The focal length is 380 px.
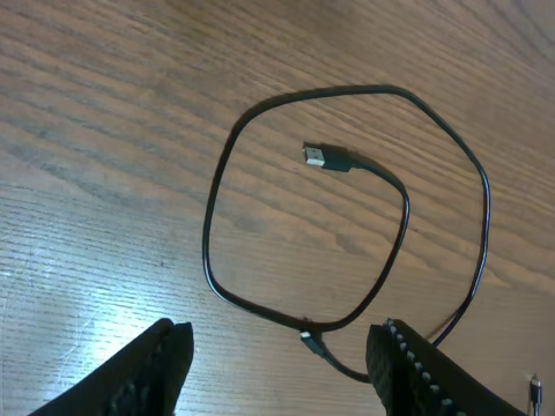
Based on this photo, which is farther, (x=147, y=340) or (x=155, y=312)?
(x=155, y=312)

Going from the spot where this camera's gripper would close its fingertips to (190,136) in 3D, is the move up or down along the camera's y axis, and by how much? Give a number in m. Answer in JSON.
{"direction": "up", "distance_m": 0.077}

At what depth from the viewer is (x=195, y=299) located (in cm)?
25.8

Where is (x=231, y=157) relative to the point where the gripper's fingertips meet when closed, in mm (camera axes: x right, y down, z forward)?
(-30, -66, 147)

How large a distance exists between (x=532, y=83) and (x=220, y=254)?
29.5cm

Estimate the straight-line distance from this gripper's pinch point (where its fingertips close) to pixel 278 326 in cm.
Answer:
19.8

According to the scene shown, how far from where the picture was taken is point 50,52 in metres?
0.20

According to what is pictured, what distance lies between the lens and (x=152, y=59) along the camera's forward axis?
0.701ft

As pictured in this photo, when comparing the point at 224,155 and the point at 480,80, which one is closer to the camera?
the point at 224,155

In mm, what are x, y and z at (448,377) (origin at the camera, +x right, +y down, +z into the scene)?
(30, 30, 65)

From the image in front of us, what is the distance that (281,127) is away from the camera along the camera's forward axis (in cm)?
24.9

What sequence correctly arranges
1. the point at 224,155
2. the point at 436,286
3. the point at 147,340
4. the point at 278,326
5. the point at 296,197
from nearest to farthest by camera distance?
the point at 147,340
the point at 224,155
the point at 296,197
the point at 278,326
the point at 436,286

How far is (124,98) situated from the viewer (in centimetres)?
21.4

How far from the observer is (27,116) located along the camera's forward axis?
200 millimetres

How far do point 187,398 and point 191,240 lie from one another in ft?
0.40

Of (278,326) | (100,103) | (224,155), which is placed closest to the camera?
(100,103)

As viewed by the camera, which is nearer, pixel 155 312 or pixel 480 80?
pixel 155 312

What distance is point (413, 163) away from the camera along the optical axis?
291mm

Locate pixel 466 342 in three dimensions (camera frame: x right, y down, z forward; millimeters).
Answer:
(185, 132, 362)

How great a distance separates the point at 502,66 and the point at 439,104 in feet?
0.22

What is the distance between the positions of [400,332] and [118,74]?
20.0cm

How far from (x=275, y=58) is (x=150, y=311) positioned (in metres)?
0.18

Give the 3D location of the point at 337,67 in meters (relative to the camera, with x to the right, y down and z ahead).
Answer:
(0.040, -0.094, 0.252)

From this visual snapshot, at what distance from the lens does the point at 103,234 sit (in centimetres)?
22.8

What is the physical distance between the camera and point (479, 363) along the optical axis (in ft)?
1.24

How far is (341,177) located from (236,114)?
3.49 inches

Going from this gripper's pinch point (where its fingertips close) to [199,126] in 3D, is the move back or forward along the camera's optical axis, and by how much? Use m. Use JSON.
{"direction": "forward", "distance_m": 0.136}
